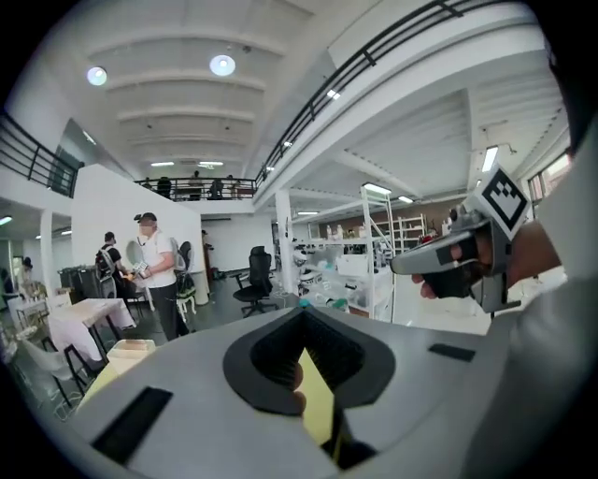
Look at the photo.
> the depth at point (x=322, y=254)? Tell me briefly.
That's 2.21 metres.
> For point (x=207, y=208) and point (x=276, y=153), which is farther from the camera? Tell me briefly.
It's point (x=207, y=208).
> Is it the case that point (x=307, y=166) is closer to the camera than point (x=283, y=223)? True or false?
True
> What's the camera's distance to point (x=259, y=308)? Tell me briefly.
2.16 metres, roughly.
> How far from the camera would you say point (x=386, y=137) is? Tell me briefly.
About 1.68 metres from the camera.
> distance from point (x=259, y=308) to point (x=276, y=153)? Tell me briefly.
Straight line: 3.61 metres.
